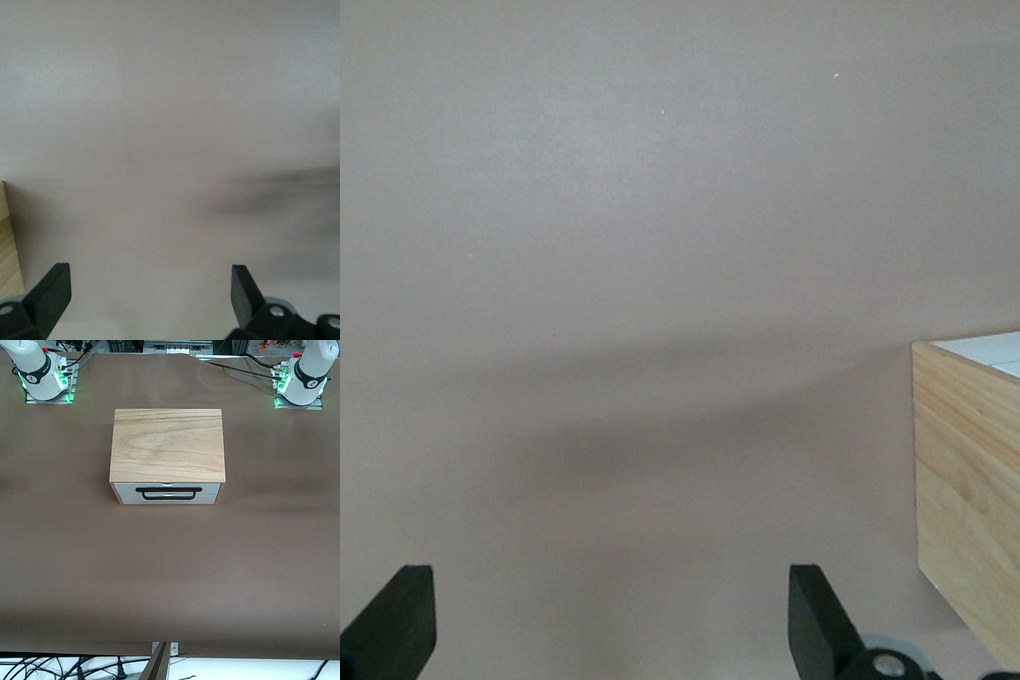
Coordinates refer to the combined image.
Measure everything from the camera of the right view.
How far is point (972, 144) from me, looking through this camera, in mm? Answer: It's roughly 579 mm from the lens.
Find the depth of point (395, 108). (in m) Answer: Approximately 0.525 m.
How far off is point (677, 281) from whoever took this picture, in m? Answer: Depth: 0.579 m.
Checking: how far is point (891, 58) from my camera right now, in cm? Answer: Depth: 55.6 cm.
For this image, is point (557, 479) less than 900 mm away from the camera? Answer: Yep
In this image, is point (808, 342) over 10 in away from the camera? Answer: Yep
